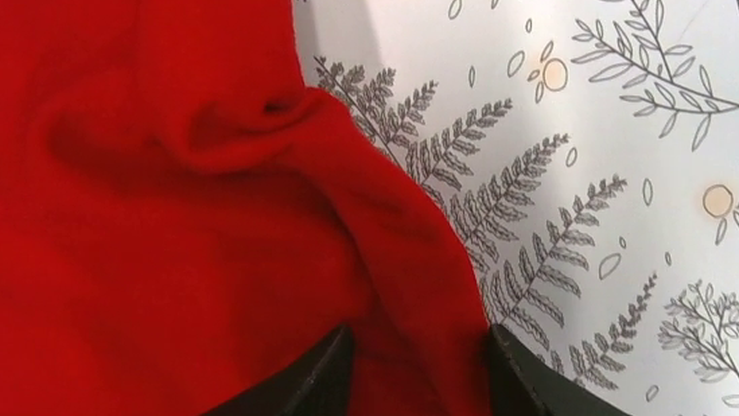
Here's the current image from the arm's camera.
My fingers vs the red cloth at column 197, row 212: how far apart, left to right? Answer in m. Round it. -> left by 0.05 meters
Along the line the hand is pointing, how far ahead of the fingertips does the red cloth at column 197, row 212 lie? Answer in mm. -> 13 millimeters
